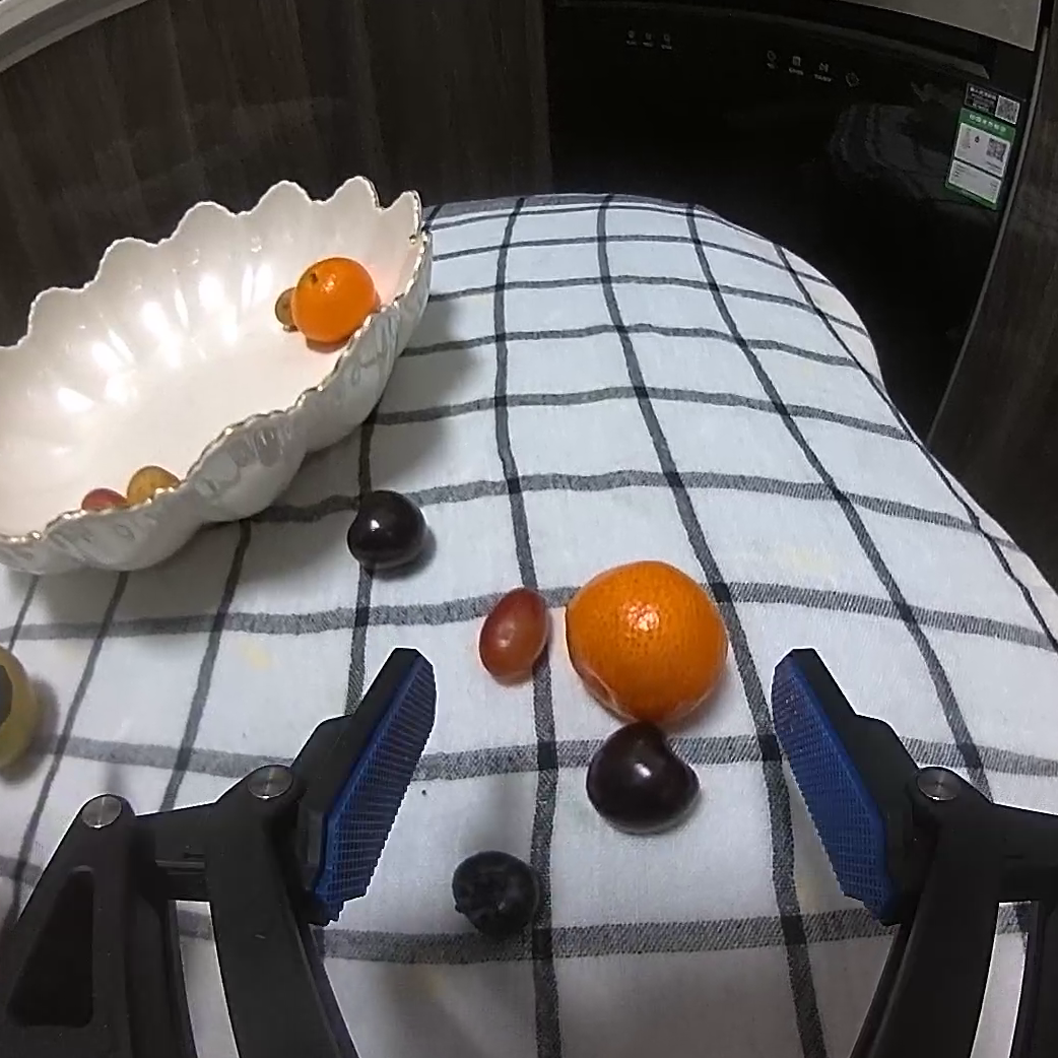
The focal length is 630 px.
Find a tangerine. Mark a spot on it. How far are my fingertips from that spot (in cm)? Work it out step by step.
Where the fingertips would meet: at (607, 661), depth ≈ 12.9 cm
Tangerine: at (647, 639), depth ≈ 14.8 cm
Ahead = object depth − fingertip depth = 14.8 − 12.9 = 1.9 cm
Right of the fingertips ≈ 1.0 cm
Down from the fingertips ≈ 0.0 cm
Total distance = √(ahead² + right² + down²) = √(1.9² + 1.0² + 0.0²) = 2.1 cm
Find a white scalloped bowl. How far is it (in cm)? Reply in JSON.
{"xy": [168, 364], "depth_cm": 30.6}
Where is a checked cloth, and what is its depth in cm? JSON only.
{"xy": [619, 378], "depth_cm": 27.8}
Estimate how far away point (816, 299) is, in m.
0.33
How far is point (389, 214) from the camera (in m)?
0.29
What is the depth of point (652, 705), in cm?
14.9
